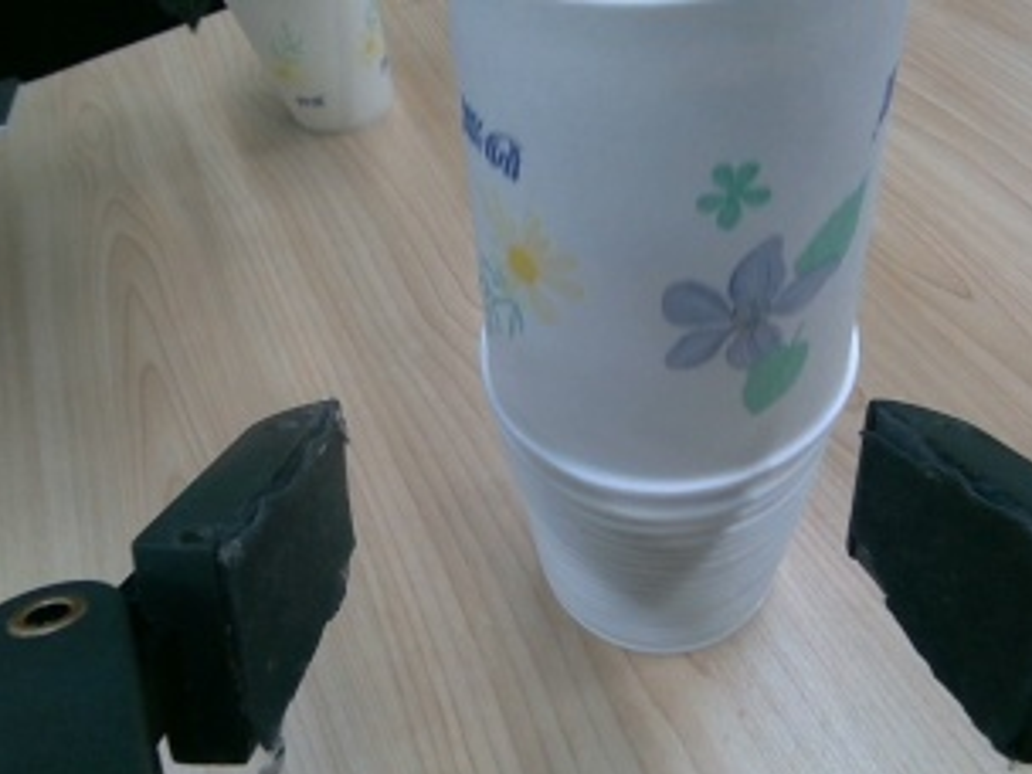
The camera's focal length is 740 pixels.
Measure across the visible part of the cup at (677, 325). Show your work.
Physical size ~ 5.8 cm
Edge pixels: (487, 325), (853, 325)
Apparent size = 853 - 487 = 366 px
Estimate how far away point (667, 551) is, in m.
0.149
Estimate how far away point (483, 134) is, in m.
0.092
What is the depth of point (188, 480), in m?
0.265
